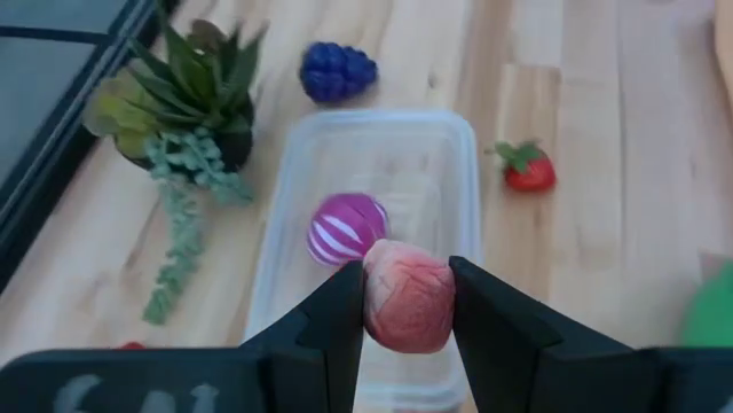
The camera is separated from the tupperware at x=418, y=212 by 26.9 centimetres.
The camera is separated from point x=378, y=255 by 10.2 centimetres.
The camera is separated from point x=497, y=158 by 27.8 centimetres.
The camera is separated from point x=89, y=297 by 28.0 centimetres.
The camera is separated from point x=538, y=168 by 24.4 centimetres.
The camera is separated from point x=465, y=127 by 23.1 centimetres.
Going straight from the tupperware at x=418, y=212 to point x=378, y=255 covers 17.0 centimetres.
